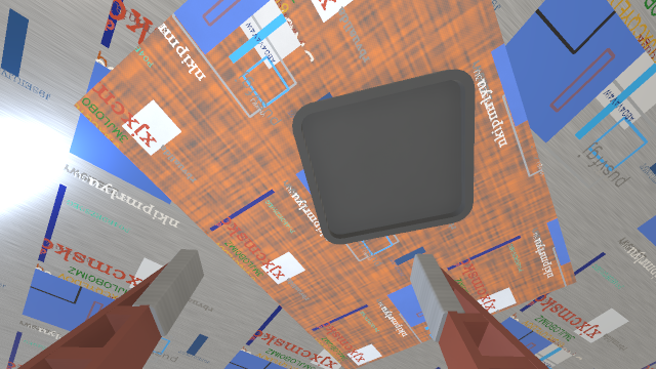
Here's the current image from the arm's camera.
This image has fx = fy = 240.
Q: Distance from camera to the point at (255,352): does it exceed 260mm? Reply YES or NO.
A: YES
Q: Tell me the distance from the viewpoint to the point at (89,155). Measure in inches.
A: 9.3in
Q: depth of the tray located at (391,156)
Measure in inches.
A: 9.3in
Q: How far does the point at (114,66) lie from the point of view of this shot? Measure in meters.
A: 0.204m
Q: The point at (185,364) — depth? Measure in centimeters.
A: 37.0cm
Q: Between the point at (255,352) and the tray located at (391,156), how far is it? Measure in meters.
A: 0.345m
